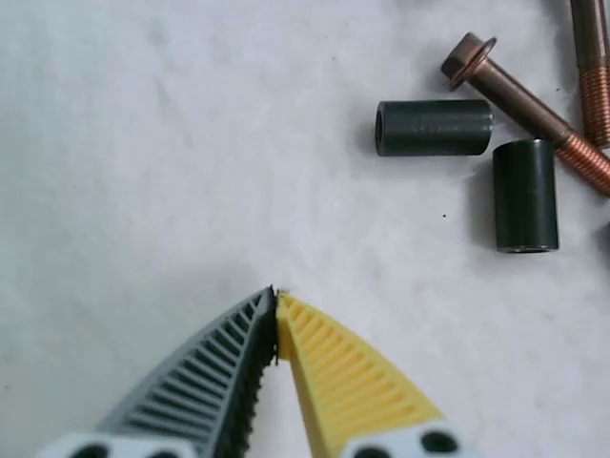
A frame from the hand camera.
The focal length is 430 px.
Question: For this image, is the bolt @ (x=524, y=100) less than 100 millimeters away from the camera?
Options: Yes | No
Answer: No

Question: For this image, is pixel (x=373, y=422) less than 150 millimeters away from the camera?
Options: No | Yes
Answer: Yes

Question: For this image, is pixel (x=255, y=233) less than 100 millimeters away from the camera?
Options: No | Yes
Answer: No

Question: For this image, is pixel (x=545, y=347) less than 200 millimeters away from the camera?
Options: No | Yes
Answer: Yes

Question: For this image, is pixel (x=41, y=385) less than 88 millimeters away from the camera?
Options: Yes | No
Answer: No

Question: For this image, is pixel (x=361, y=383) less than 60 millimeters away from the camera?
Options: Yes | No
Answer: No

